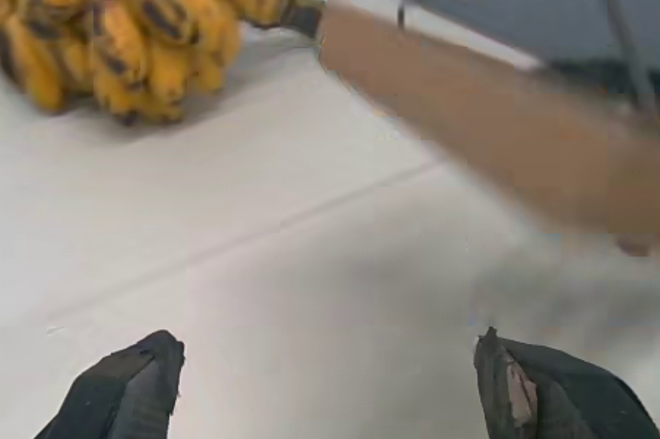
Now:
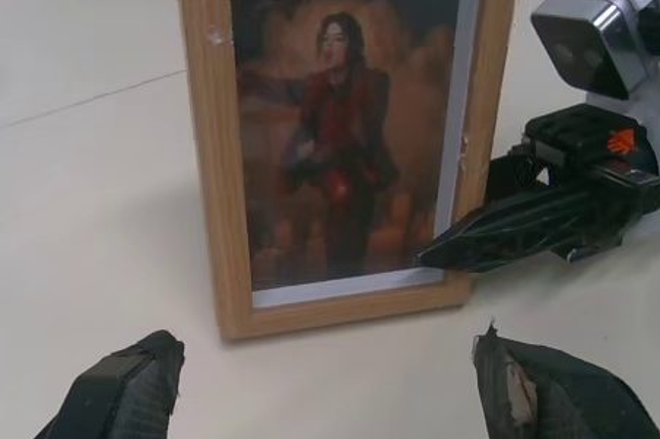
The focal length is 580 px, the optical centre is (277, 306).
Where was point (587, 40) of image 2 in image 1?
moved
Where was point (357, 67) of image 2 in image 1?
moved
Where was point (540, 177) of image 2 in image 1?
hidden
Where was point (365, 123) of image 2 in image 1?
moved
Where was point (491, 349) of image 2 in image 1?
on the gripper
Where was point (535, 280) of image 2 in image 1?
out of view
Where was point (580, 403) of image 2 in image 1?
on the gripper
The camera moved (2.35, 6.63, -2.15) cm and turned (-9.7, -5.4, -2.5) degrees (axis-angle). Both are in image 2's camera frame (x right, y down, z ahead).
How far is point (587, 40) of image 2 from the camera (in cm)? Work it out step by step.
In image 1: it moved, so can't triangulate
Depth by eye: about 21.4 cm
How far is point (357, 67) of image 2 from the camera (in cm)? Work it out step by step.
In image 1: it moved, so can't triangulate
Depth by eye: about 20.2 cm
